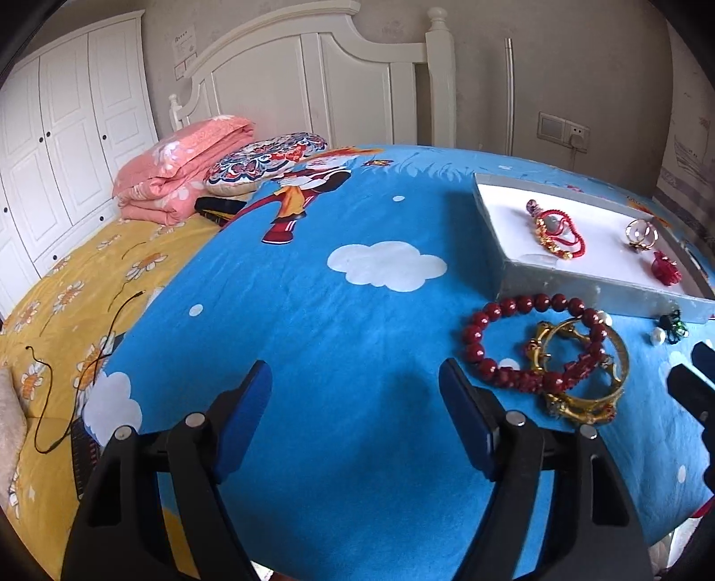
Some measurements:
- Taking 0.42 meters as the threshold, is the surface at (422, 89) beyond it from the camera?
A: Yes
B: No
- A: Yes
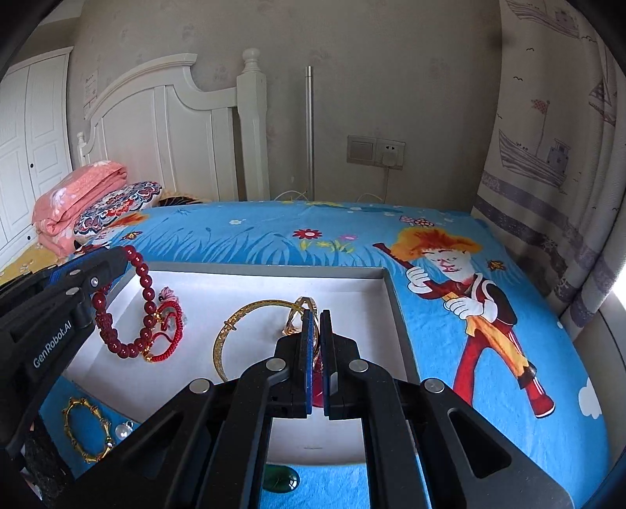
- Taking 0.12 meters as the threshold, is the surface at (337, 404) beyond it from the camera?
A: No
B: Yes
- A: No
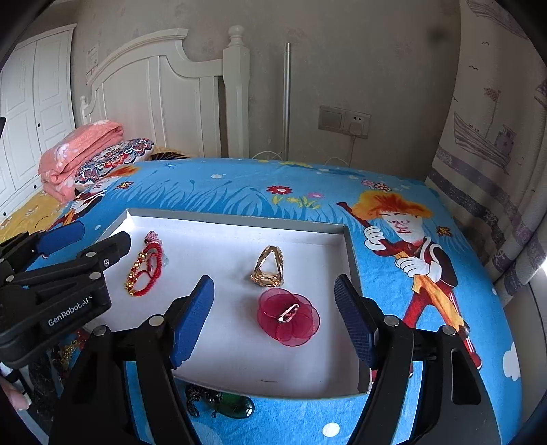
- Taking 0.1 meters as the threshold, is the surface at (357, 321) beyond it from the camera?
A: No
B: Yes
- A: No
